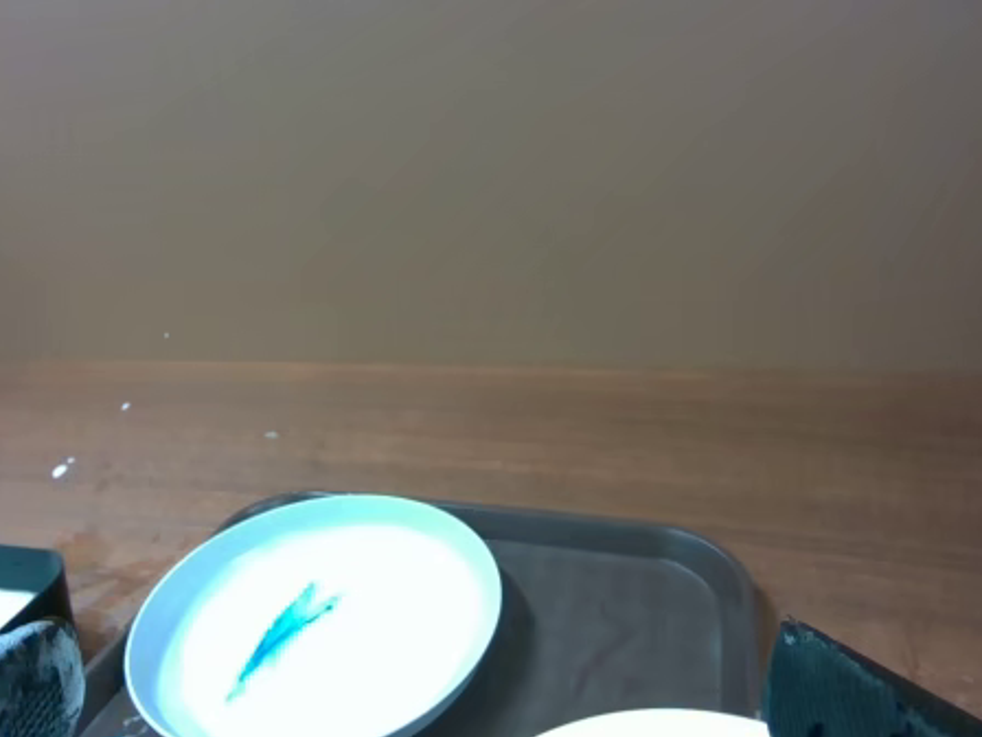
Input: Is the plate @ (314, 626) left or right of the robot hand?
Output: Left, I think.
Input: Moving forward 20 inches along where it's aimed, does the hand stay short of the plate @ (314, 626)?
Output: No
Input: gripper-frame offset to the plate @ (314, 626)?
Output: You'd move 2.2 inches to the left, 7.4 inches down and 8.2 inches forward.
